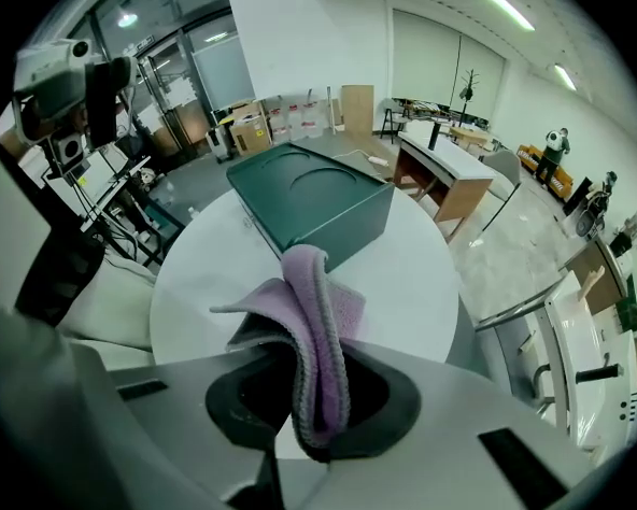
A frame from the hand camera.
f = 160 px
**Question:** Could you figure out which of pixel (x=399, y=206) and pixel (x=381, y=137) is farther away?
a: pixel (x=381, y=137) b: pixel (x=399, y=206)
**Answer:** a

**Question:** Could you figure out which of pixel (x=232, y=263) and pixel (x=284, y=154) is farther away?
a: pixel (x=232, y=263) b: pixel (x=284, y=154)
**Answer:** b

**Question:** Could you figure out which of pixel (x=185, y=184) and pixel (x=378, y=327) is farther away?
a: pixel (x=378, y=327) b: pixel (x=185, y=184)
**Answer:** b

**Question:** What depth would a depth sensor at the camera report for pixel (x=238, y=258)?
a: 39 cm b: 23 cm
**Answer:** b

**Question:** I need the actual distance from pixel (x=238, y=258) to pixel (x=185, y=184), not the on-screen one.
a: 283 cm b: 138 cm
**Answer:** a

**Question:** What is the distance between pixel (x=378, y=327) and pixel (x=232, y=263), measured point to point?
a: 22 cm b: 34 cm
**Answer:** a

**Question:** Please estimate how far pixel (x=284, y=154) lies from pixel (x=399, y=206).
a: 69 cm b: 39 cm c: 22 cm
**Answer:** c

